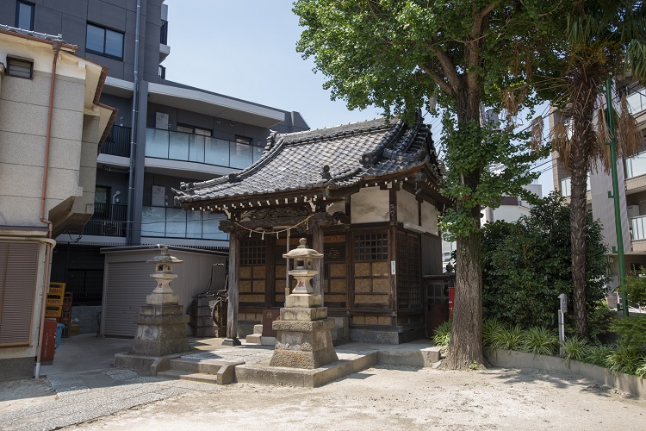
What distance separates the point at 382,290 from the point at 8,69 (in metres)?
10.0

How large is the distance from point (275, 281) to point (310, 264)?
160 inches

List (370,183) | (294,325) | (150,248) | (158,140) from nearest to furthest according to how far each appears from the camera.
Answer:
(294,325) < (370,183) < (150,248) < (158,140)

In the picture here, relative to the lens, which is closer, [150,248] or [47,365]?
[47,365]

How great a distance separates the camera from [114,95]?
21.0 metres

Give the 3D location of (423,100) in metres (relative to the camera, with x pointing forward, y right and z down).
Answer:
(13.16, 2.77, -3.18)

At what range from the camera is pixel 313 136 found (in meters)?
16.7

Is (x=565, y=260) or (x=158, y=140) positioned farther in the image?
(x=158, y=140)

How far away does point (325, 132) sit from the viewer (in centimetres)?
1672

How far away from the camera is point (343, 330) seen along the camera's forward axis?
12.8 m

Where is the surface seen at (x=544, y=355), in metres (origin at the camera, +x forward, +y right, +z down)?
(10.02, 4.67, 2.94)

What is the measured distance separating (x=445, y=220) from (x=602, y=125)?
3799mm

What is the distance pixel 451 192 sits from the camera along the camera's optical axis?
1052cm

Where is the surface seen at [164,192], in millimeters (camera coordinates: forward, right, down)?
(22062, -7365, -1058)

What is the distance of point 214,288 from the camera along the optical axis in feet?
59.1

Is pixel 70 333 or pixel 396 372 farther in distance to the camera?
pixel 70 333

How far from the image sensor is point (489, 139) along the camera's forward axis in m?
10.4

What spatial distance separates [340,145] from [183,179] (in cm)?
1011

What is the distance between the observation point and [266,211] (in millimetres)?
13164

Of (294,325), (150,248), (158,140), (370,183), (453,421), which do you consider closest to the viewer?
(453,421)

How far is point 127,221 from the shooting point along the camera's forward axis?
20.0 metres

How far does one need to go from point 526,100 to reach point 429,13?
15.1ft

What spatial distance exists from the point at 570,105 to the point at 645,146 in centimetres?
1341
